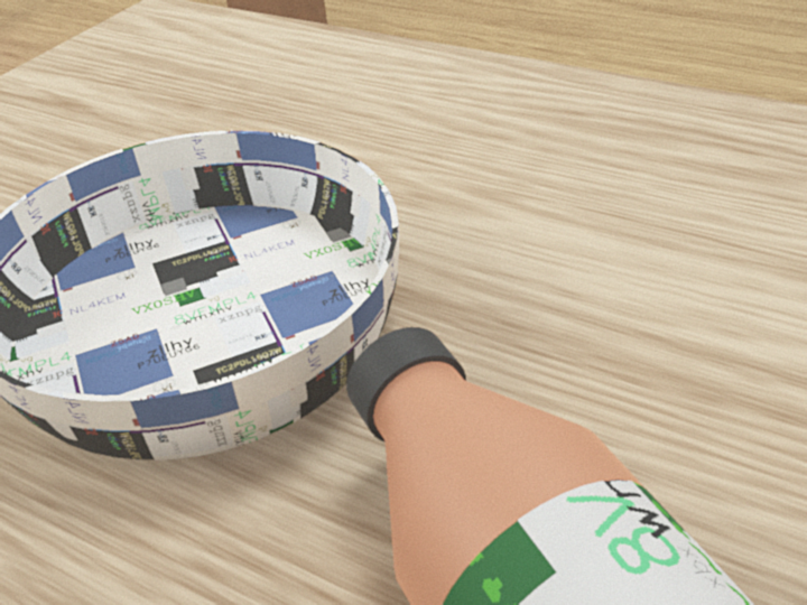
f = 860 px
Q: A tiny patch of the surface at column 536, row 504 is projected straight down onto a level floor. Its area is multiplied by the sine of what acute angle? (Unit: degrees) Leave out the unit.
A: 80
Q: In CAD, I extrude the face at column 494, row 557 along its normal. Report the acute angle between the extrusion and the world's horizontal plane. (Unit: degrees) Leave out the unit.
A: 58
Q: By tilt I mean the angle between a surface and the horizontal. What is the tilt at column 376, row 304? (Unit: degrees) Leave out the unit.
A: 86
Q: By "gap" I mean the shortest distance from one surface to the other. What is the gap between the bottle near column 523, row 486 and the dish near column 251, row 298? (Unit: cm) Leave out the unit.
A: 1.8
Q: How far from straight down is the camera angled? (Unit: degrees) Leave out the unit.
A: 50
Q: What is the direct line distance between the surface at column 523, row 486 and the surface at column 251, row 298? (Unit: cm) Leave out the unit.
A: 16.2
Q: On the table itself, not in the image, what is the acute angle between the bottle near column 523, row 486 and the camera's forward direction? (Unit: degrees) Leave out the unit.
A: 24
